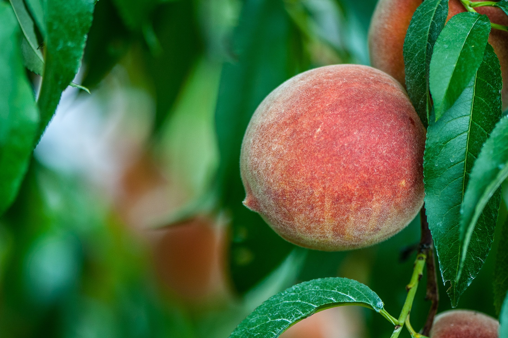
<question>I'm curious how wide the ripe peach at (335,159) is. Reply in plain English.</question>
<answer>The span of the ripe peach at (335,159) from edge to edge is 2.9 in.</answer>
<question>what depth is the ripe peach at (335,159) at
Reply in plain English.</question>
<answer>The ripe peach at (335,159) appears at a camera distance of 11.2 in.</answer>
